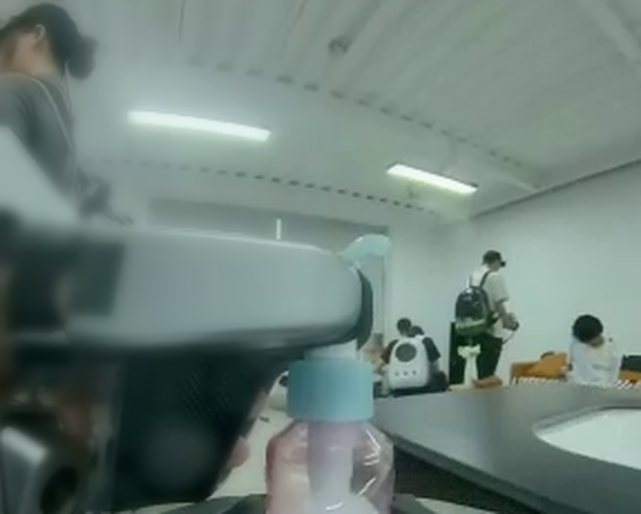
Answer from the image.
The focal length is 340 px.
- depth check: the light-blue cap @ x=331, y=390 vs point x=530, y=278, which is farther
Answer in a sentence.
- Point x=530, y=278 is deeper.
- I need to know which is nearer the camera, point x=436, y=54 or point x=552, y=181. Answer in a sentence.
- Point x=436, y=54 is closest.
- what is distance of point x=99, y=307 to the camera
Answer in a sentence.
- The depth is 0.2 feet.
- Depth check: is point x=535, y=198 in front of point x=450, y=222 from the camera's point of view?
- Yes
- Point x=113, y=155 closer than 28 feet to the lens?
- Yes
